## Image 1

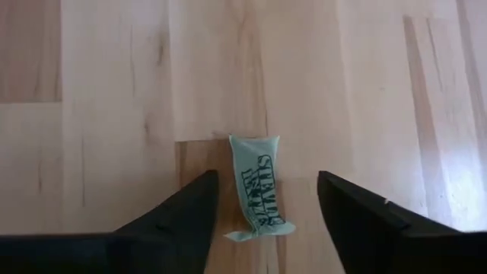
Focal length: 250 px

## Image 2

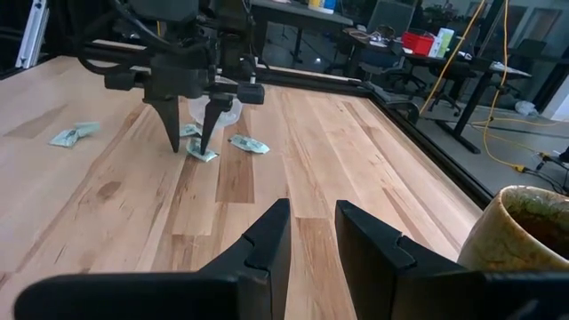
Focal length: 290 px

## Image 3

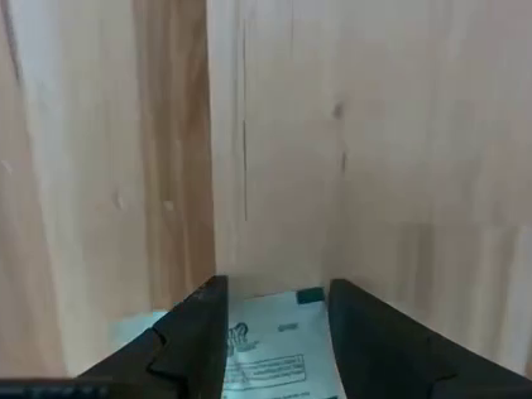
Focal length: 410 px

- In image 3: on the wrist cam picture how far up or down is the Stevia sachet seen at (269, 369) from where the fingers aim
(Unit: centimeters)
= down 2.6
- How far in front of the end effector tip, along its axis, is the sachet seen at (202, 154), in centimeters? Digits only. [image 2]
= 26.8
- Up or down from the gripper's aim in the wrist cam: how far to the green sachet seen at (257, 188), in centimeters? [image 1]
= down 0.3
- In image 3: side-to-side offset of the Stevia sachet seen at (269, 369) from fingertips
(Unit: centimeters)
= left 0.3
